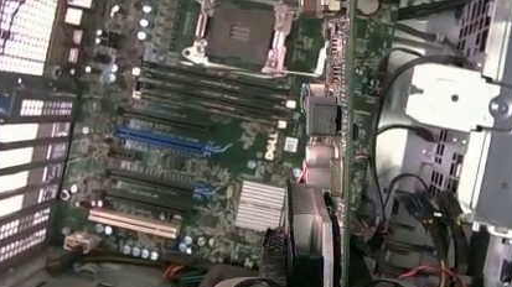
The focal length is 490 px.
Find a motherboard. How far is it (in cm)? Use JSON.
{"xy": [195, 63], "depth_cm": 46.9}
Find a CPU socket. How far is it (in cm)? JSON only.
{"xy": [242, 29], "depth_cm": 46.8}
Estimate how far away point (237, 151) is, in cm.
46.8
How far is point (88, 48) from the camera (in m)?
0.47
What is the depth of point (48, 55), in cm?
43.9
